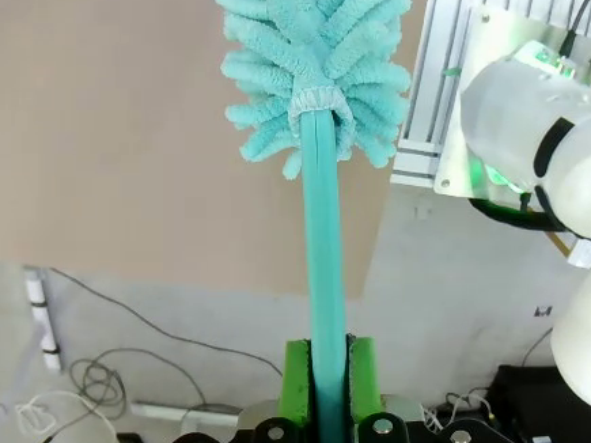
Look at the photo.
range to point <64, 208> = 46 centimeters
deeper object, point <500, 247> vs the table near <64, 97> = Point <500, 247>
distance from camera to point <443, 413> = 181 centimeters
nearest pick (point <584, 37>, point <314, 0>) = Point <314, 0>
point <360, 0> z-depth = 13 centimeters
